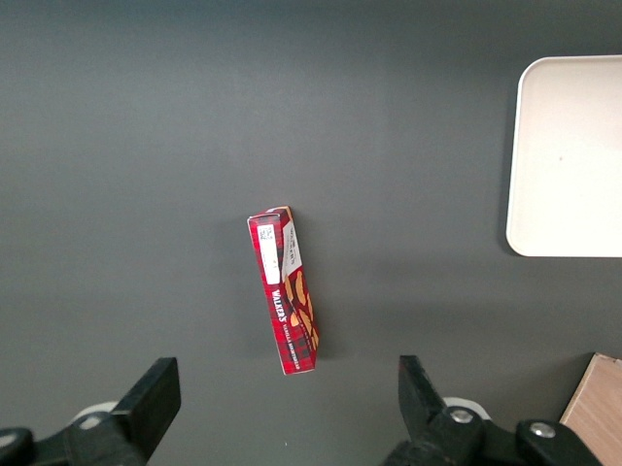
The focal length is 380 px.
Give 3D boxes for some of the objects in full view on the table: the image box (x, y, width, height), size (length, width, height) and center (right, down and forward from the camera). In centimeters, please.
1. red cookie box: [248, 206, 71, 169]; [21.5, 5.0, 10.0]; [-3.1, 7.2, 51.9] cm

